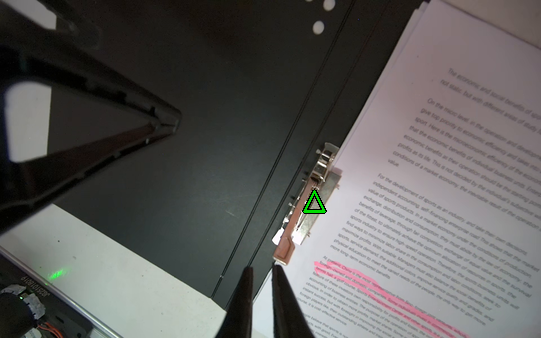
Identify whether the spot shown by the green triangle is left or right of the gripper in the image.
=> Right
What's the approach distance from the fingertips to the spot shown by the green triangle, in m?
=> Around 0.074 metres
